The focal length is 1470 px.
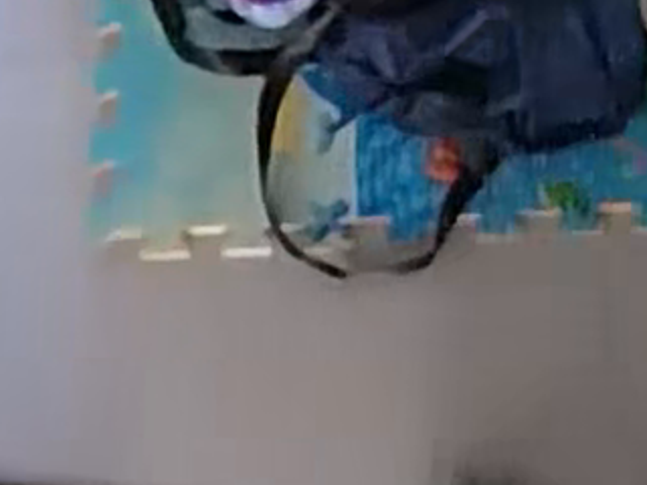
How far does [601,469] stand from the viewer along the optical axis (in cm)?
114.9

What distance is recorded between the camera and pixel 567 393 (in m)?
1.183

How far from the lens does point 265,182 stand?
51.20 inches

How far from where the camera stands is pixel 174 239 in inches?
50.73

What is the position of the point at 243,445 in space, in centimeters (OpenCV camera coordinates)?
(-6.2, 16.2, 120.8)

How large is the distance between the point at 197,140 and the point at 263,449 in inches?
11.12

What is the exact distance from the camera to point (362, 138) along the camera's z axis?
128.4cm

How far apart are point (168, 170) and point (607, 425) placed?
438mm

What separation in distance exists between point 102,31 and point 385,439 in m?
0.463

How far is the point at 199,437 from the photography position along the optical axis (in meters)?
1.216

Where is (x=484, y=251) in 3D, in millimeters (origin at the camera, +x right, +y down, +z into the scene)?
(137, 8, 1256)

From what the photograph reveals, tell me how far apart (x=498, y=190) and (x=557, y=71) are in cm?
13.1

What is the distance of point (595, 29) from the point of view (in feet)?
3.901

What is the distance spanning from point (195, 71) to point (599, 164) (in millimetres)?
368

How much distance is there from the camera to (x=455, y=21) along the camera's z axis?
4.049 ft

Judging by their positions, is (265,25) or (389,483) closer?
(389,483)

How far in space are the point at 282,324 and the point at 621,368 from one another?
285 mm

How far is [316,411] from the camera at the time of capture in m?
1.217

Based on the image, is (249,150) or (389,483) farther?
(249,150)

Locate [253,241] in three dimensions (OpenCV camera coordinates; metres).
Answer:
(-0.058, -0.001, 1.282)
